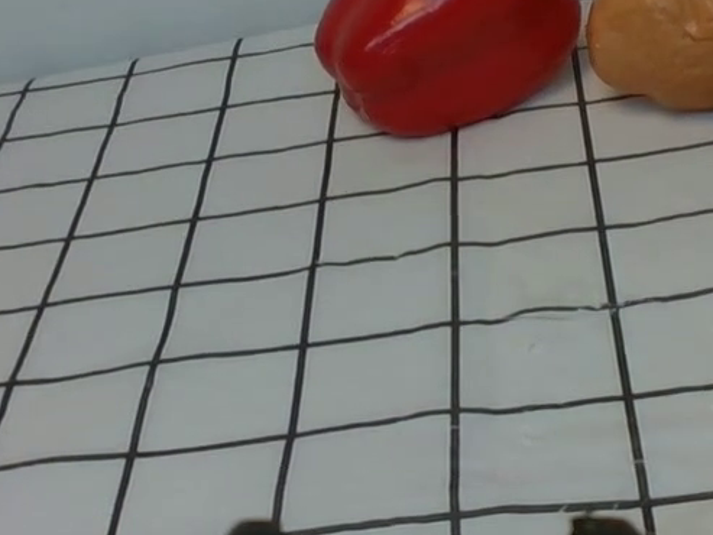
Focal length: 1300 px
**So which is further, pixel (596, 60) or pixel (245, 13)?
(A) pixel (245, 13)
(B) pixel (596, 60)**
A

**Estimate the camera's range to pixel (558, 67).
(A) 97.0 centimeters
(B) 23.8 centimeters
(C) 196.0 centimeters
(D) 48.0 centimeters**
D

**Please compare pixel (96, 298) and pixel (654, 459) and say which is nearer to the camera.
(A) pixel (654, 459)
(B) pixel (96, 298)**
A

**Can you estimate how far pixel (541, 285) is from pixel (96, 298)?
(A) 9.8 centimeters
(B) 14.9 centimeters**
B

**From where the camera stands, is pixel (541, 285) or pixel (615, 490) closer?
(A) pixel (541, 285)
(B) pixel (615, 490)**
B

**Roughly how far is pixel (596, 60) from pixel (558, 67) in the actual scene?
(A) 2.7 centimeters
(B) 1.2 centimeters
(C) 5.9 centimeters**
A

